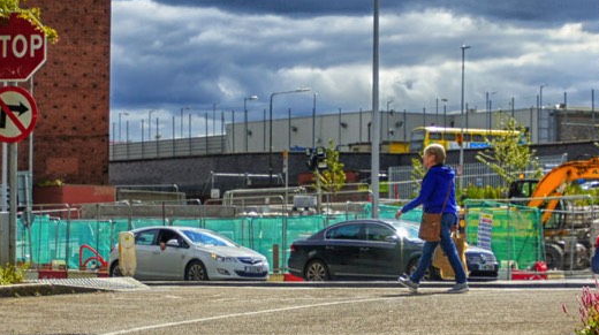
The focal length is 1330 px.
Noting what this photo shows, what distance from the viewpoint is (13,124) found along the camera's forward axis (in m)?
16.1

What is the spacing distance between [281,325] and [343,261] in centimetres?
1361

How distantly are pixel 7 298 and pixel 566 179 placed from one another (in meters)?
23.7

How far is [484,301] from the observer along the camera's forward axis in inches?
539

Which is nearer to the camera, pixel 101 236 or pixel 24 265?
pixel 24 265

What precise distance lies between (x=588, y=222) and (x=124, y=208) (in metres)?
21.9

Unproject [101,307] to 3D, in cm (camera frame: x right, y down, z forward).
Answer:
(-208, 148, 1385)

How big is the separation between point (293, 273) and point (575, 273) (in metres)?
6.79

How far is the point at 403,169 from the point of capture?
229 feet

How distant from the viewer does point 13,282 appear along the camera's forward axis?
54.1 feet

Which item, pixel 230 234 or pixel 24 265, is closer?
pixel 24 265

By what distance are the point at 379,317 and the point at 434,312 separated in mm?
594

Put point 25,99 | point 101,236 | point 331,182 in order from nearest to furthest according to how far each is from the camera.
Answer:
point 25,99, point 101,236, point 331,182

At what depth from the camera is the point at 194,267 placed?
88.0 feet

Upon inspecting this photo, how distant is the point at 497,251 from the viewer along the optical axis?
2919cm

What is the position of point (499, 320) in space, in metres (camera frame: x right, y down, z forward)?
(1.68, 1.29, 11.20)

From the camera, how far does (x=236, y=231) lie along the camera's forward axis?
34.1 m

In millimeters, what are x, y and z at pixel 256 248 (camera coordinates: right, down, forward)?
(-1118, 2084, 34183)

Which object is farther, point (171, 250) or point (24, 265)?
point (171, 250)

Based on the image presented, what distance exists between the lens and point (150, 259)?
27.6m

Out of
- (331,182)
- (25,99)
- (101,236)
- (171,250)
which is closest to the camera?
(25,99)

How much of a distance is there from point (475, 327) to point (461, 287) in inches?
225

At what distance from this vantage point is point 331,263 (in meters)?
25.0
